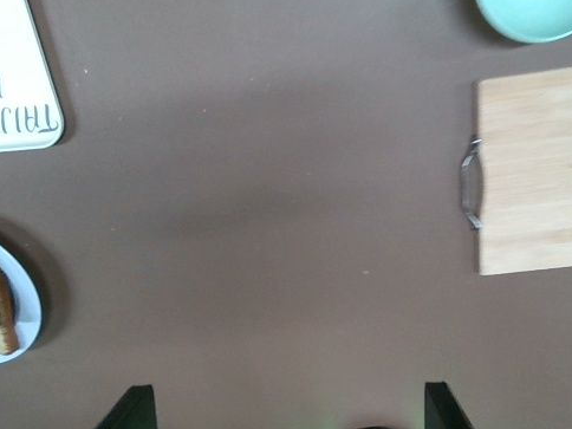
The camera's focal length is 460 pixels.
**Calculate the distance from the surface at (x=202, y=23) to the surface at (x=565, y=174).
Options: 0.913 m | 0.627 m | 1.330 m | 0.431 m**
0.431 m

**How far is the surface at (x=478, y=285) located from the surface at (x=79, y=84)?
Options: 1.358 m | 0.530 m | 0.849 m | 0.331 m**
0.530 m

**the surface at (x=79, y=84) or the surface at (x=475, y=385) nearer to camera
Options: the surface at (x=79, y=84) | the surface at (x=475, y=385)**
the surface at (x=79, y=84)

**Which object, the surface at (x=202, y=23) or the surface at (x=478, y=285), has more distance to the camera?
Options: the surface at (x=478, y=285) | the surface at (x=202, y=23)**
the surface at (x=478, y=285)

**The surface at (x=570, y=219) is how far from the camera?
Options: 0.511 m | 0.145 m | 0.272 m**
0.511 m

**how far away is the surface at (x=565, y=174) from the camera in this shot
Options: 0.250 m | 0.492 m | 0.351 m**
0.492 m

